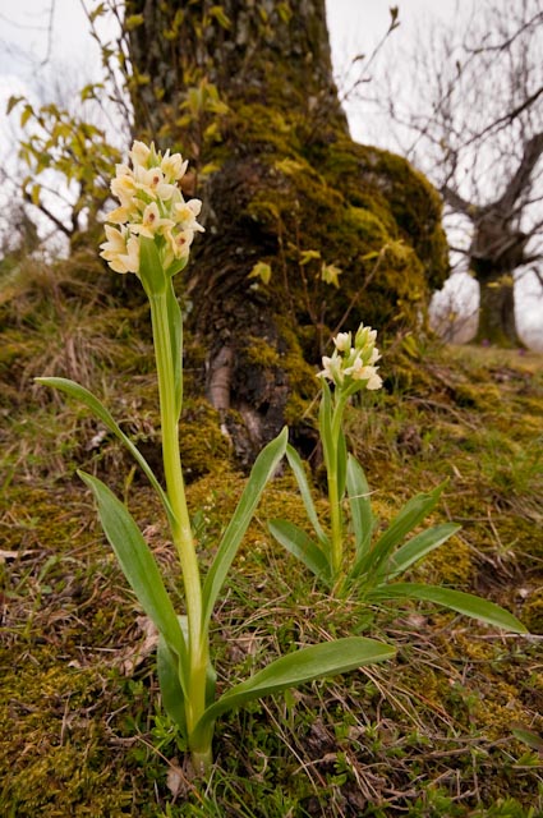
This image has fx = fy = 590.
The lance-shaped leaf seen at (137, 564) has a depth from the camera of 214 millimeters.
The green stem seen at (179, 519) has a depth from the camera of 214 millimeters.
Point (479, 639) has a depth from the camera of 281 millimeters.
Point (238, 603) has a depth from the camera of 273 millimeters.
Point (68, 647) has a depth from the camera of 253 millimeters.
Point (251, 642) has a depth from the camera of 246 millimeters.
